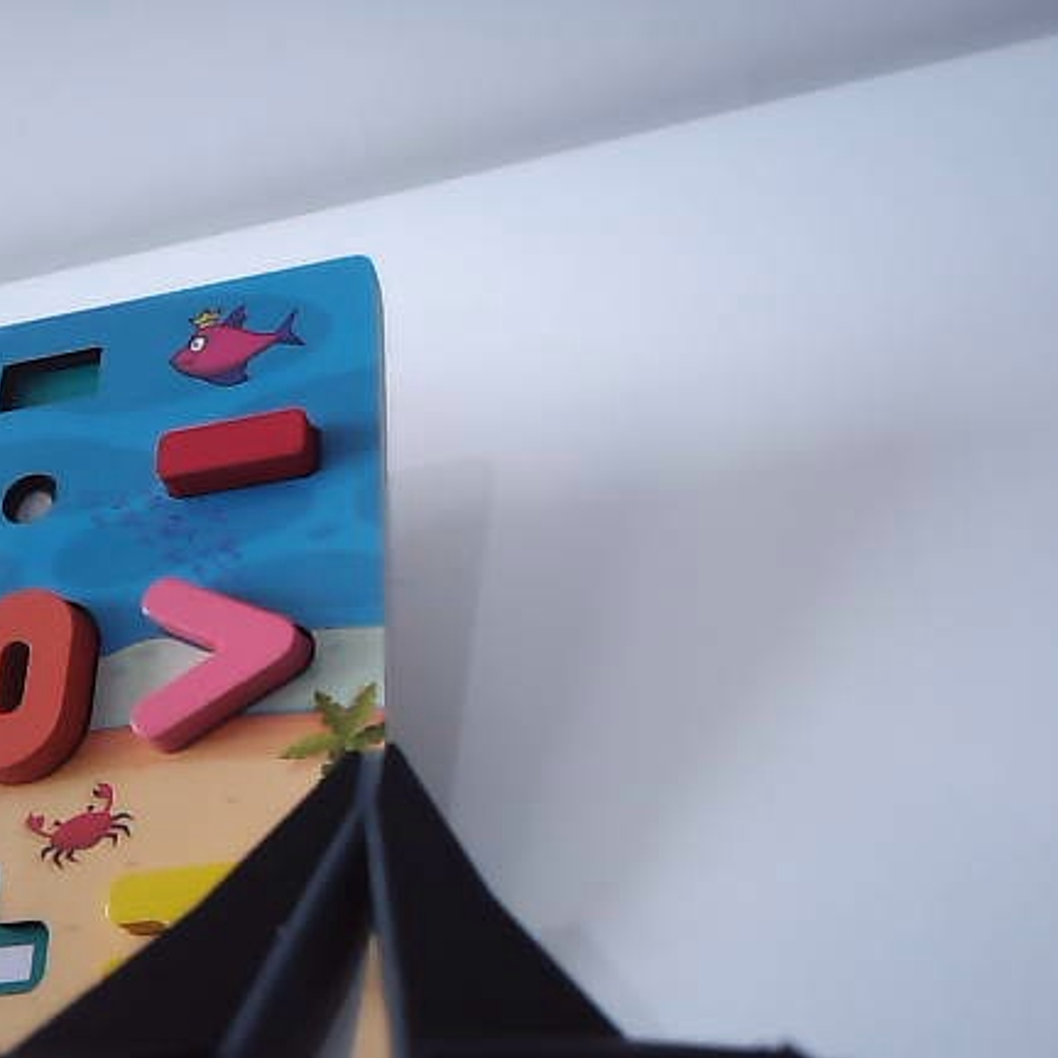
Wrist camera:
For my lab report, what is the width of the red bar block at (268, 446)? ~1.4 cm.
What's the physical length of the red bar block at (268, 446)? ~3.3 cm.
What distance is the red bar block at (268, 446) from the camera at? ~22.2 cm.
